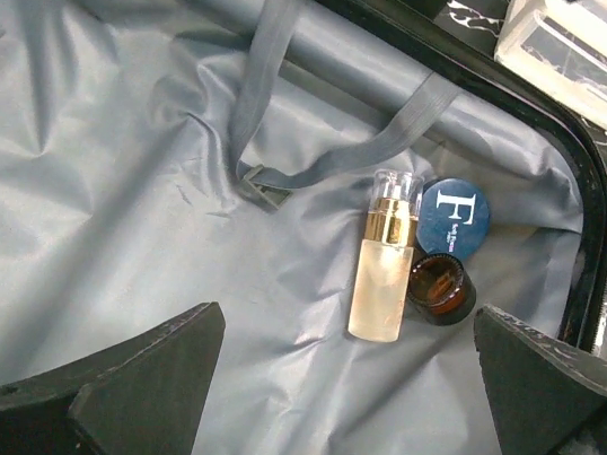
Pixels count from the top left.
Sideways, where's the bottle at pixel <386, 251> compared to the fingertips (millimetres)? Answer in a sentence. Measured left/right from the fingertips, the bottle at pixel <386, 251> sits 25mm to the right.
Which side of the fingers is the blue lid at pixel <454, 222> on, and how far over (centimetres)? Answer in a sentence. Seen from the wrist camera, the blue lid at pixel <454, 222> is offset from the fingertips by 7.9cm to the right.
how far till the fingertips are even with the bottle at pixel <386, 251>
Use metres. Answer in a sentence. For the fingertips to be even with the bottle at pixel <386, 251>, the arm must advance 0.119m.
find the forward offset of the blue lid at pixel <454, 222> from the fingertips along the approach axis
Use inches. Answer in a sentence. Depth-wise, along the approach, the blue lid at pixel <454, 222> lies in front of the fingers by 6.1in.
